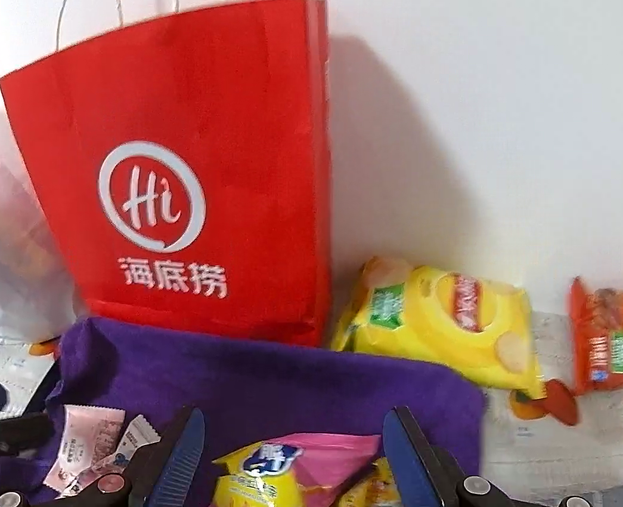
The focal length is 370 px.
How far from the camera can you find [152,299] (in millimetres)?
279

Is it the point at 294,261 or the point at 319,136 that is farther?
the point at 294,261

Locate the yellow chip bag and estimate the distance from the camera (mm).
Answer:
(442, 324), 281 mm

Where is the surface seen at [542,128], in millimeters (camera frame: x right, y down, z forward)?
(193, -115, 255)

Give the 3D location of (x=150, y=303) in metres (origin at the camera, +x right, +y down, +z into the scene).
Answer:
(-0.134, 0.038, 0.284)

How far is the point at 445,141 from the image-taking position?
28.2 cm

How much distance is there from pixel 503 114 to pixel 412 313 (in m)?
0.184

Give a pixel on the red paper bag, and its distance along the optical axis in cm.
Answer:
(192,175), 20.9 cm

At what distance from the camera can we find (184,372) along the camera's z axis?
0.919 feet

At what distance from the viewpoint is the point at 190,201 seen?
22.0 centimetres

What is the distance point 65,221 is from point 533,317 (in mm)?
463

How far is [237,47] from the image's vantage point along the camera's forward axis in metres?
0.158

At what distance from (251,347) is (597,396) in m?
0.337

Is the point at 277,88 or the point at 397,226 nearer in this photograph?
the point at 277,88

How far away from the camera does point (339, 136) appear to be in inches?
11.56

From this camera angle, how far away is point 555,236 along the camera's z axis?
308mm

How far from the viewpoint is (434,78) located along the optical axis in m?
0.253

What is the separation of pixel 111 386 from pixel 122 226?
0.142m

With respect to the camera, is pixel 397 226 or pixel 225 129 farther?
pixel 397 226
